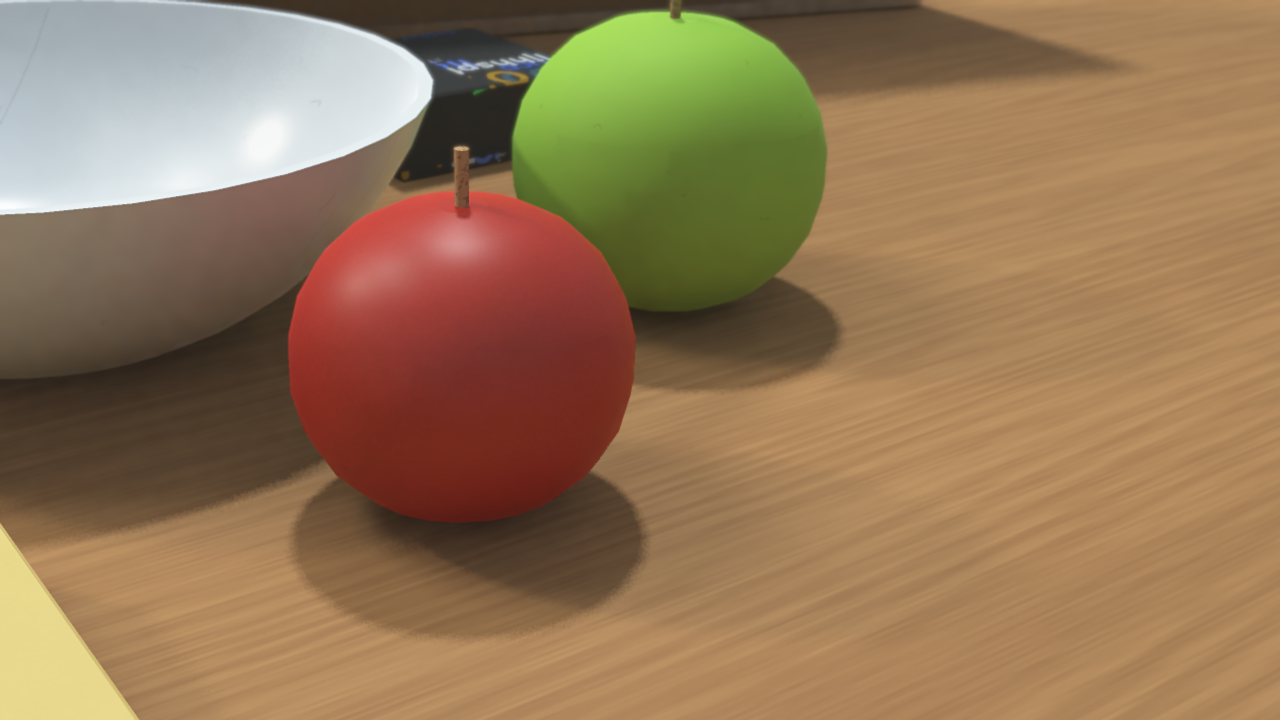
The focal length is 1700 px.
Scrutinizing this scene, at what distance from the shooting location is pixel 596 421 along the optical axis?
0.292 meters

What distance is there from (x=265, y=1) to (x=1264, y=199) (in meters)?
0.342

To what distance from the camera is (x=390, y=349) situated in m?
0.278

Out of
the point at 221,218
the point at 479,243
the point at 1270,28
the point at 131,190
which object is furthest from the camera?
the point at 1270,28

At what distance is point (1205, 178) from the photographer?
1.696 ft

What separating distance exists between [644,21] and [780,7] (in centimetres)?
32.4

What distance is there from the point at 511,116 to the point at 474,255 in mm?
227

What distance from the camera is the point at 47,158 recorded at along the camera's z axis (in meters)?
0.442

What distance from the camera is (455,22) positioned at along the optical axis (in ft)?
2.099

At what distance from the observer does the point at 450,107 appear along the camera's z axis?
0.488 meters

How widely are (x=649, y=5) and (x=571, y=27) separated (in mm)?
33

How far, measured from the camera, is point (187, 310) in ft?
1.104

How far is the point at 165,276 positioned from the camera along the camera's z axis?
1.057 ft

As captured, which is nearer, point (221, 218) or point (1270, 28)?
point (221, 218)

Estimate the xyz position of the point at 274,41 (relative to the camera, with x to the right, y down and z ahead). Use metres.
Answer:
(-0.095, -0.083, 0.443)

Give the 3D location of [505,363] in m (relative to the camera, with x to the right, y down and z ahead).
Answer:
(-0.022, 0.001, 0.278)

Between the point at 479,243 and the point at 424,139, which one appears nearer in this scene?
the point at 479,243

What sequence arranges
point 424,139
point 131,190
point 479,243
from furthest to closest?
1. point 424,139
2. point 131,190
3. point 479,243

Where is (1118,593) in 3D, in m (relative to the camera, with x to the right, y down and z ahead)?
(0.083, 0.040, 0.295)

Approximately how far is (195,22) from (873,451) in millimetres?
224

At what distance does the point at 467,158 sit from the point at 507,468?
0.054m

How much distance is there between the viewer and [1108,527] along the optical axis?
316 mm
